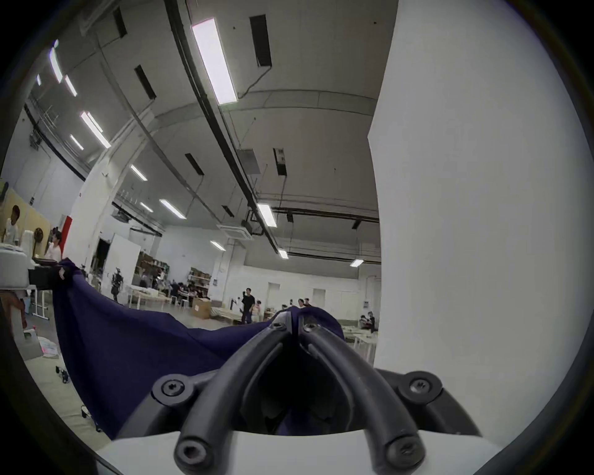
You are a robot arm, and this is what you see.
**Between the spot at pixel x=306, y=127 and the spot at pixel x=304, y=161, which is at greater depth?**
the spot at pixel x=304, y=161

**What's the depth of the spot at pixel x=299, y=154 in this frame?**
approximately 476 centimeters

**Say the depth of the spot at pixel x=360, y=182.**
approximately 545 centimeters

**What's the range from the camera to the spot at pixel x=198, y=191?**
approximately 708 centimeters

